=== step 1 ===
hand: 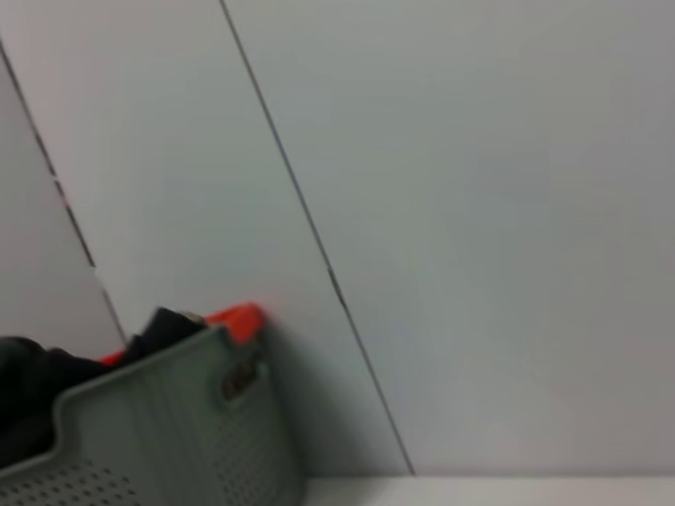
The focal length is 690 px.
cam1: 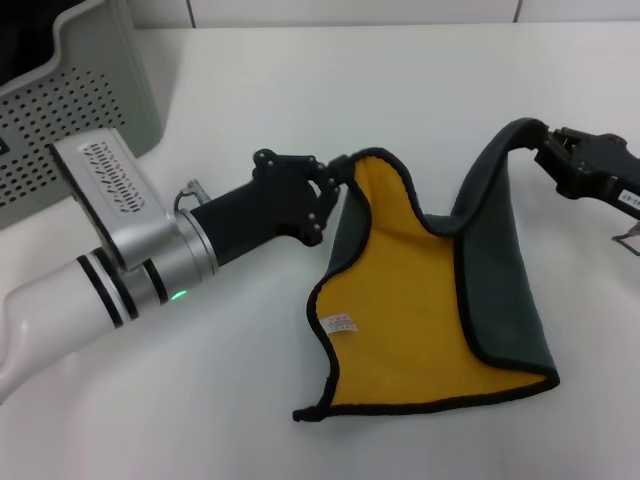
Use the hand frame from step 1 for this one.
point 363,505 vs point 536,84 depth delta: 15 cm
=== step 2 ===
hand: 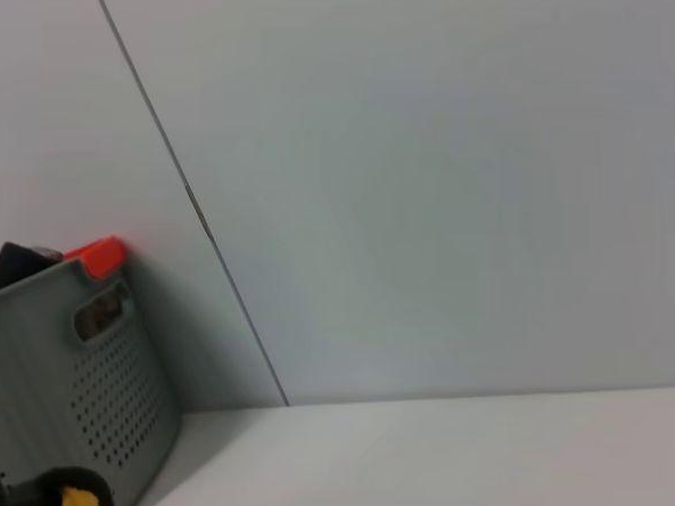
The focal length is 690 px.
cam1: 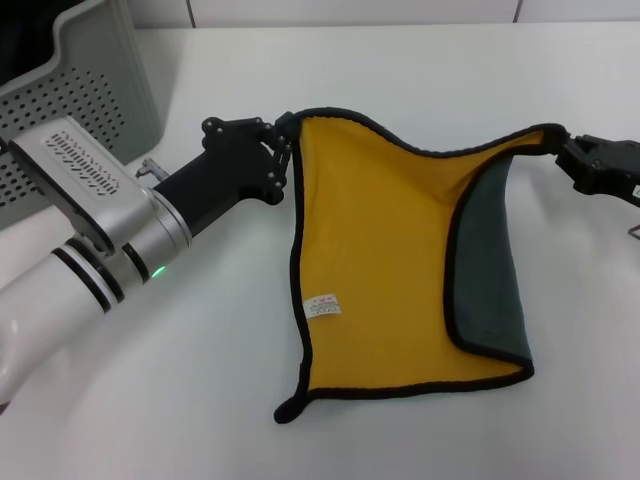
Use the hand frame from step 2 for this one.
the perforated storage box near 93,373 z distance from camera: 53 cm
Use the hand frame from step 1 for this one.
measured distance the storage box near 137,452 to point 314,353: 22 cm
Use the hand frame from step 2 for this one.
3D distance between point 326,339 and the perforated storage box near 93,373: 18 cm
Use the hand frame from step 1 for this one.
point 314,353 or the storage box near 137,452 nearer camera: The storage box near 137,452
